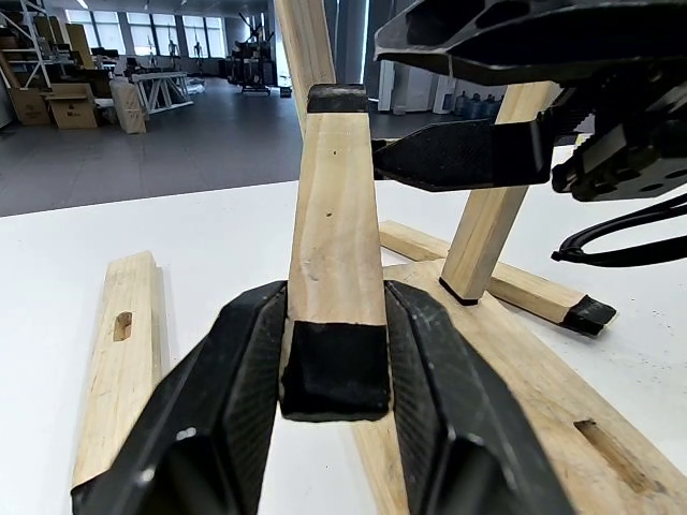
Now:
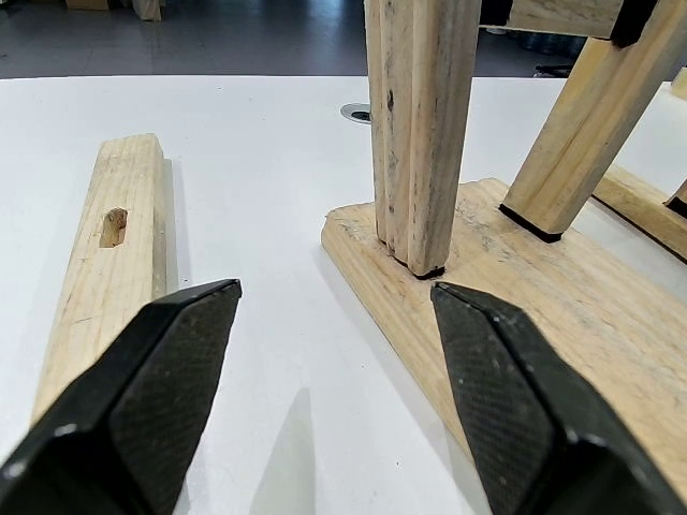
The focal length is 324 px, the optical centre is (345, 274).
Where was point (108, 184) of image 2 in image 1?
[116, 294]
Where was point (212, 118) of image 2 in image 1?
[193, 229]
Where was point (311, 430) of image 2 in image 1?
[269, 453]
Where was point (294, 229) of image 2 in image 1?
hidden
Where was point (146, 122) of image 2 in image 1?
[141, 239]
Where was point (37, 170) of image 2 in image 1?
[56, 288]
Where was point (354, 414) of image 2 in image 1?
[301, 438]
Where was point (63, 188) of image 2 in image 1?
[79, 300]
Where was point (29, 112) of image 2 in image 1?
[44, 241]
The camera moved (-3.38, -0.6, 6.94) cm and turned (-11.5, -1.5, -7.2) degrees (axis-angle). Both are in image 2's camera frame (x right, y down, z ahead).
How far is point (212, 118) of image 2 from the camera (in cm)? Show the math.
In image 1: (193, 229)
Lens distortion: small
Corrected for the turn = (193, 229) rotated by (11.5, 1.5, 7.2) degrees = (206, 141)
Parallax in y = 141 - 118 = 23 px
Pixels from centre = 141 - 274 = -133 px
Depth = (focal length · move down - pixels from centre · move ahead) / parallax = (324 · (-0.6) - (-133) · 6.94) / 23 = (-194.4 - (-923.02)) / 23 = 728.62 / 23 = 31.7 cm
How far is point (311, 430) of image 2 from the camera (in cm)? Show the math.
In image 1: (269, 453)
Lens distortion: small
Corrected for the turn = (269, 453) rotated by (11.5, 1.5, 7.2) degrees = (268, 366)
Parallax in y = 366 - 430 = -64 px
Pixels from centre = 366 - 274 = 92 px
Depth = (focal length · move down - pixels from centre · move ahead) / parallax = (324 · (-0.6) - 92 · 6.94) / (-64) = (-194.4 - 638.48) / (-64) = -832.88 / (-64) = 13.0 cm
